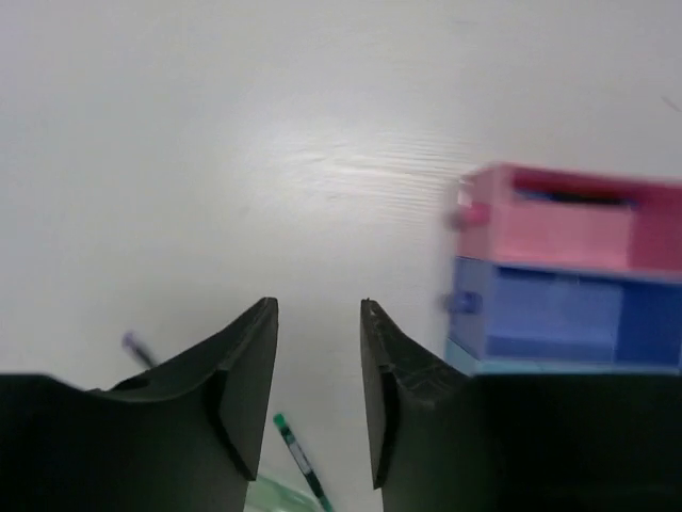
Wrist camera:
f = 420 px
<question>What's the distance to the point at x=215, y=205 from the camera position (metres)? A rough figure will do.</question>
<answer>0.37 metres.</answer>
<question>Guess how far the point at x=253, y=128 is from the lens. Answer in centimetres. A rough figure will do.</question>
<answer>37 centimetres.</answer>
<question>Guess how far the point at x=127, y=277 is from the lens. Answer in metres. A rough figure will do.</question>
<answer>0.37 metres.</answer>
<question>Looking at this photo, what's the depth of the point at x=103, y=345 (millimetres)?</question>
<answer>373 millimetres.</answer>
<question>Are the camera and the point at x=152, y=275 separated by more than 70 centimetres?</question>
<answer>No.</answer>
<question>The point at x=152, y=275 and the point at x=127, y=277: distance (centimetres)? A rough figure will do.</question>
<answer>2 centimetres.</answer>
